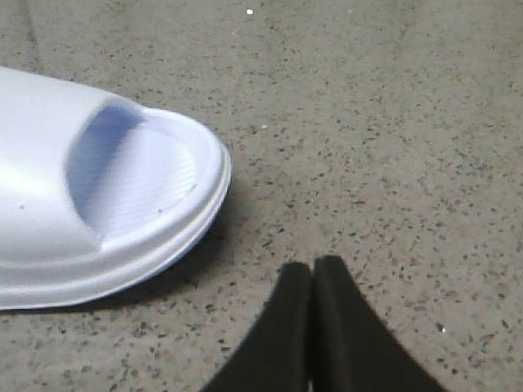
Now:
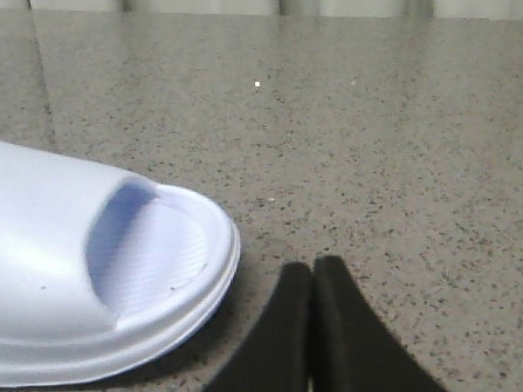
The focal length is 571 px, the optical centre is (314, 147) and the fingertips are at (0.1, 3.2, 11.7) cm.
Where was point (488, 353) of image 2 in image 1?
[486, 275]
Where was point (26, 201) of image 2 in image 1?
[2, 120]
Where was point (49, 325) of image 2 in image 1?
[30, 247]
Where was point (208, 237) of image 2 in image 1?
[197, 160]
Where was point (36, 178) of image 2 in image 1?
[13, 97]
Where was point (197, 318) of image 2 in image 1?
[185, 240]
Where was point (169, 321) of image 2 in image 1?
[156, 243]
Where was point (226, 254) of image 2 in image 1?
[216, 177]
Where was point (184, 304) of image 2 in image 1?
[172, 226]
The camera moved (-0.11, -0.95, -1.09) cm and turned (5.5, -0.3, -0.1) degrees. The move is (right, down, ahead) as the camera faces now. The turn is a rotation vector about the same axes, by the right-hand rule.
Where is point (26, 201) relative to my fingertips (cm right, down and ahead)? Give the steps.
Match in image 1: (2, 120)
Lens distortion: small
Corrected for the turn = (2, 120) rotated by (-5.5, 0.3, 0.1) degrees = (6, 174)
Disparity in y = 174 − 201 = -27 px
Pixels from centre = 174 − 147 = 27 px
Depth = (focal length × move down − pixels from centre × move ahead) / disparity = (571 × (-0.95) − 27 × (-1.09)) / (-27) = (-542.45 − (-29.43)) / (-27) = -513.02 / (-27) = 19.0 cm
Right of the camera = (x − centre x) × depth / focal length = (26 − 314) × 19.0 / 571 = -9.6 cm
Down from the camera = (y − centre y) × depth / focal length = (201 − 147) × 19.0 / 571 = 1.8 cm
From the fingertips = (right, down, depth) − fingertips = (-9.6, 1.8, 19.0) − (0.1, 3.2, 11.7) = (-9.7, -1.4, 7.3) cm
Would closing now pinch that exact spot? no
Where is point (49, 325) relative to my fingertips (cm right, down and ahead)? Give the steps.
Match in image 1: (30, 247)
Lens distortion: small
Corrected for the turn = (30, 247) rotated by (-5.5, 0.3, 0.1) degrees = (27, 304)
Disparity in x = 27 − 49 = -22 px
Pixels from centre = 27 − 314 = -287 px
Depth = (focal length × move right − pixels from centre × move ahead) / disparity = (571 × (-0.11) − (-287) × (-1.09)) / (-22) = (-62.81 − 312.83) / (-22) = -375.64 / (-22) = 17.1 cm
Right of the camera = (x − centre x) × depth / focal length = (49 − 314) × 17.1 / 571 = -7.9 cm
Down from the camera = (y − centre y) × depth / focal length = (325 − 147) × 17.1 / 571 = 5.3 cm
From the fingertips = (right, down, depth) − fingertips = (-7.9, 5.3, 17.1) − (0.1, 3.2, 11.7) = (-8.0, 2.1, 5.4) cm
Would closing now pinch that exact spot? no
